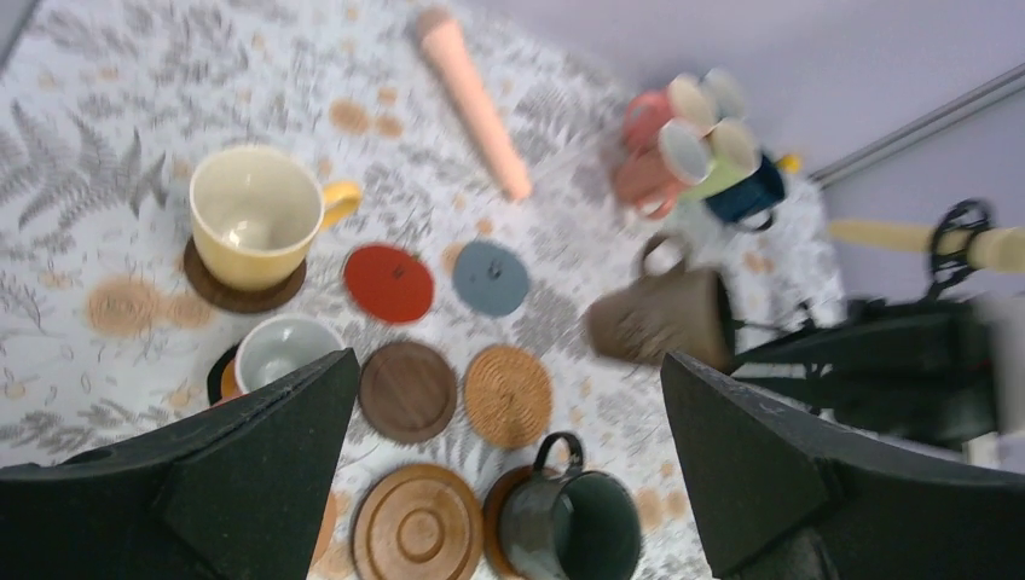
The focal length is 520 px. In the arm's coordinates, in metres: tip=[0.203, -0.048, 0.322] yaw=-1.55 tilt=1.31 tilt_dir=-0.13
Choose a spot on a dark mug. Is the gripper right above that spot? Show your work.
Dark mug: at (585, 543)
Going straight down, the gripper lands at: (309, 454)
Offset right in the image ≈ 0.233 m
Offset up in the image ≈ -0.065 m
Image right, in the arm's axes = (cos(yaw), sin(yaw)) = (cos(-1.55), sin(-1.55)) = (0.021, -1.000)
Image up, in the arm's axes = (-sin(yaw), cos(yaw)) = (1.000, 0.021)
Move = offset right × image right + offset up × image up = 0.233 × (0.021, -1.000) + (-0.065) × (1.000, 0.021) = (-0.060, -0.234) m
New position = tip + move = (0.203, -0.048) + (-0.060, -0.234) = (0.143, -0.282) m
Distance to move = √((-0.060)² + (-0.234)²) = 0.242 m
Lined up (within 0.02 m)? 0.242 ≥ 0.02, so no
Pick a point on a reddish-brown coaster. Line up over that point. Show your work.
Reddish-brown coaster: at (407, 380)
Going straight down, the gripper lands at: (309, 454)
Offset right in the image ≈ 0.071 m
Offset up in the image ≈ 0.068 m
Image right, in the arm's axes = (cos(yaw), sin(yaw)) = (cos(-1.55), sin(-1.55)) = (0.021, -1.000)
Image up, in the arm's axes = (-sin(yaw), cos(yaw)) = (1.000, 0.021)
Move = offset right × image right + offset up × image up = 0.071 × (0.021, -1.000) + 0.068 × (1.000, 0.021) = (0.069, -0.070) m
New position = tip + move = (0.203, -0.048) + (0.069, -0.070) = (0.272, -0.118) m
Distance to move = √(0.069² + (-0.070)²) = 0.098 m
Already lined up (within 0.02 m)? 0.098 ≥ 0.02, so no
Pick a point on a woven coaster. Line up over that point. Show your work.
Woven coaster: at (507, 393)
Going straight down, the gripper lands at: (309, 454)
Offset right in the image ≈ 0.171 m
Offset up in the image ≈ 0.066 m
Image right, in the arm's axes = (cos(yaw), sin(yaw)) = (cos(-1.55), sin(-1.55)) = (0.021, -1.000)
Image up, in the arm's axes = (-sin(yaw), cos(yaw)) = (1.000, 0.021)
Move = offset right × image right + offset up × image up = 0.171 × (0.021, -1.000) + 0.066 × (1.000, 0.021) = (0.070, -0.170) m
New position = tip + move = (0.203, -0.048) + (0.070, -0.170) = (0.273, -0.218) m
Distance to move = √(0.070² + (-0.170)²) = 0.184 m
Already lined up (within 0.02 m)? 0.184 ≥ 0.02, so no
